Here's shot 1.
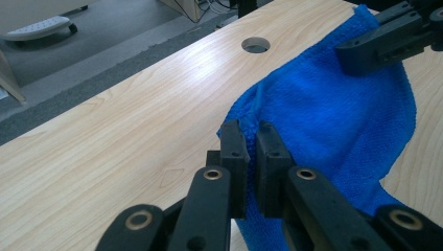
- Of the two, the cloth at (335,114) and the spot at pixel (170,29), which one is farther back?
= spot at pixel (170,29)
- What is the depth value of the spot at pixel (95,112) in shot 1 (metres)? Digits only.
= 0.313
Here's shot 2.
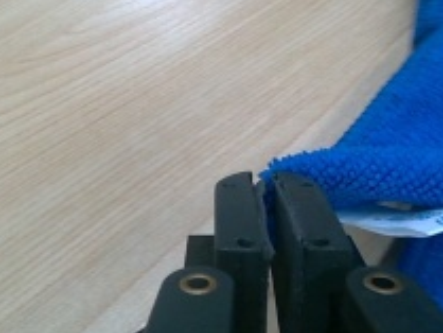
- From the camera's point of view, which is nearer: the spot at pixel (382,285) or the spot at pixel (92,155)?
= spot at pixel (382,285)
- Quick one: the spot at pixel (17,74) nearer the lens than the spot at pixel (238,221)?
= no
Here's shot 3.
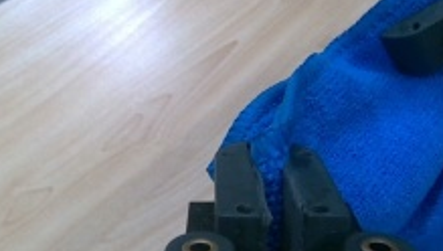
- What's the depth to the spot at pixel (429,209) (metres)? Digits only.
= 0.157
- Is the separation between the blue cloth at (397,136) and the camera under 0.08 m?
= no
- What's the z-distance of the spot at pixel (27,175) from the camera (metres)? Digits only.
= 0.262
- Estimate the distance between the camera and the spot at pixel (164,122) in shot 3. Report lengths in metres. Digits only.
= 0.287
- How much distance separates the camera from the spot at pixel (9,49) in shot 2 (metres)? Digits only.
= 0.186
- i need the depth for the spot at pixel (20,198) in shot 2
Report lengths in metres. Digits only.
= 0.150
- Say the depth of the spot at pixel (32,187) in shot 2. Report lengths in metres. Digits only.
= 0.152
